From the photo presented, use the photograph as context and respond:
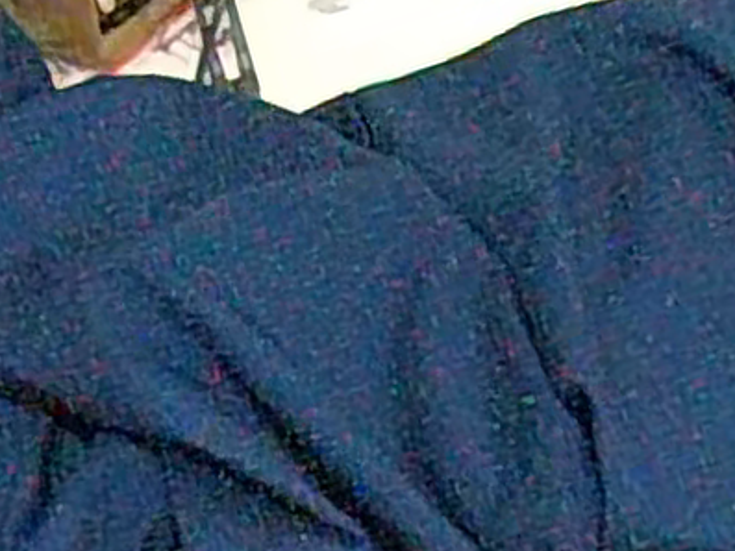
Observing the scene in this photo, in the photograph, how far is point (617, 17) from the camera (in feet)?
1.839

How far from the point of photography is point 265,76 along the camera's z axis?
64.6 centimetres

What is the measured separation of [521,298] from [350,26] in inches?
9.85

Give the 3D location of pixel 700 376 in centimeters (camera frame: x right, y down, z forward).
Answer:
(11.5, 3.5, 45.3)

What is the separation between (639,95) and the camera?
1.713 feet

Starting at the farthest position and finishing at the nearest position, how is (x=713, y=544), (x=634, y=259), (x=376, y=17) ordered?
1. (x=376, y=17)
2. (x=634, y=259)
3. (x=713, y=544)

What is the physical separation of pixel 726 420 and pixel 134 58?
0.365 metres

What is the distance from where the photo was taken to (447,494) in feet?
1.426

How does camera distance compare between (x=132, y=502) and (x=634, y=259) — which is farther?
(x=634, y=259)

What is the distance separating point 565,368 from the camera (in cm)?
46.0

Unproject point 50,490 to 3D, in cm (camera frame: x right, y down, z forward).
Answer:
(-11.1, 7.5, 44.7)

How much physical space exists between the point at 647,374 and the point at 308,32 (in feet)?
0.982

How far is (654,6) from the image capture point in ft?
1.843

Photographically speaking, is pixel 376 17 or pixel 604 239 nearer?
pixel 604 239

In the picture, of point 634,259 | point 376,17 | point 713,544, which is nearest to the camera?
point 713,544

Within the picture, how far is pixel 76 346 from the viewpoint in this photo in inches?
18.92

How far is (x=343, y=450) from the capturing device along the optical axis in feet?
1.446

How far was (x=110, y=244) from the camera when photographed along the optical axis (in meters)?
0.506

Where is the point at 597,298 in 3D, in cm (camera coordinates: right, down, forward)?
(8.3, 0.8, 47.3)

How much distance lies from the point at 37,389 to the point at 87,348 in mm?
24

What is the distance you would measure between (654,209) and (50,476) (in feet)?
0.796

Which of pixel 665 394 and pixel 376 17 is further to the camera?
pixel 376 17

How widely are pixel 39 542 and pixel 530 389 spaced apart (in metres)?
0.177
